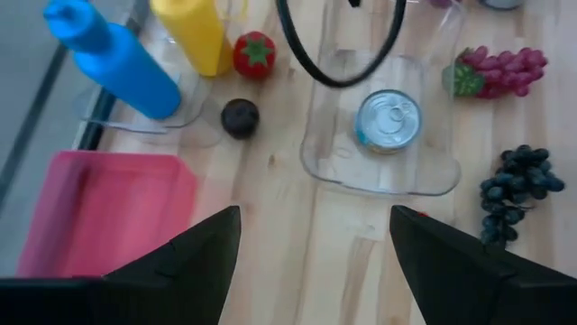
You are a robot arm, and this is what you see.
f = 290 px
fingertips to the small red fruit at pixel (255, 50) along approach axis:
349 millimetres
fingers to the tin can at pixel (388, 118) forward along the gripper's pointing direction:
300 millimetres
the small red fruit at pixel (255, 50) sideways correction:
left 62 millimetres
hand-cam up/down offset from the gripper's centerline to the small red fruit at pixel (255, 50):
up 68 millimetres
